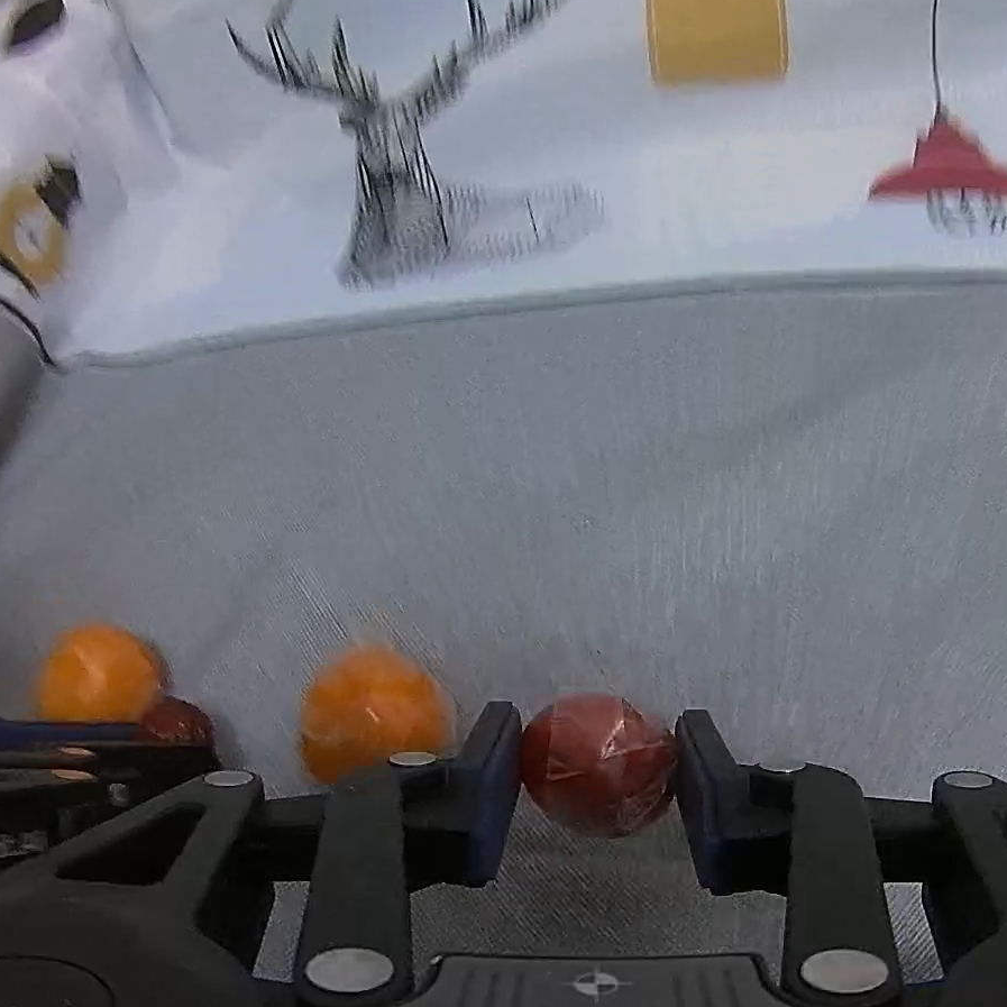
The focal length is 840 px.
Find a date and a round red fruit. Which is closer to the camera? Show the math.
Date: pixel (181, 721), depth ≈ 19.1 cm
Round red fruit: pixel (598, 763), depth ≈ 12.6 cm
Depths: 12.6 < 19.1
Closer: round red fruit
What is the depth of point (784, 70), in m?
0.32
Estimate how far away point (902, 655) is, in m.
0.20
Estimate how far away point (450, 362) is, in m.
0.30
